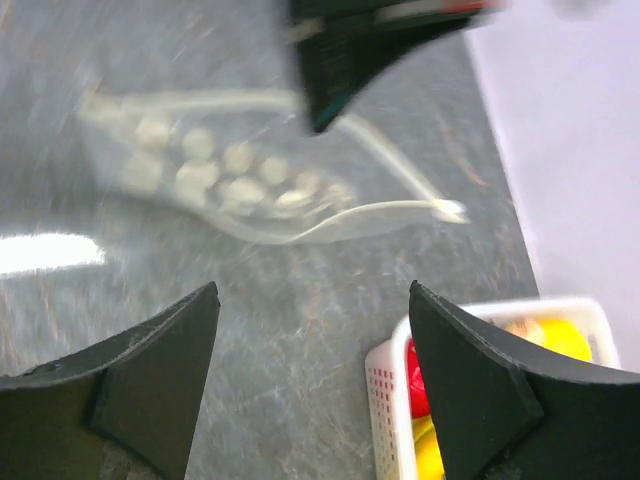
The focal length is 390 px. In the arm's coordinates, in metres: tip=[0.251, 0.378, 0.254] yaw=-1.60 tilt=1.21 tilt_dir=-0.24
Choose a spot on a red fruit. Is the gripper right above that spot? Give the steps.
Red fruit: at (418, 400)
Where the gripper would land: (187, 332)
Offset right in the picture ~ 0.200 m
Offset up in the picture ~ -0.061 m
Picture right, in the arm's axes = (cos(yaw), sin(yaw)) = (cos(-1.60), sin(-1.60)) = (-0.029, -1.000)
Picture up, in the arm's axes = (-sin(yaw), cos(yaw)) = (1.000, -0.029)
Move = offset right * picture right + offset up * picture up = 0.200 * (-0.029, -1.000) + (-0.061) * (1.000, -0.029) = (-0.067, -0.198) m
Goal = tip + move = (0.251, 0.378) + (-0.067, -0.198) = (0.184, 0.180) m
Length of the move = sqrt((-0.067)**2 + (-0.198)**2) = 0.209 m
Lined up (within 0.02 m)? 0.209 >= 0.02, so no
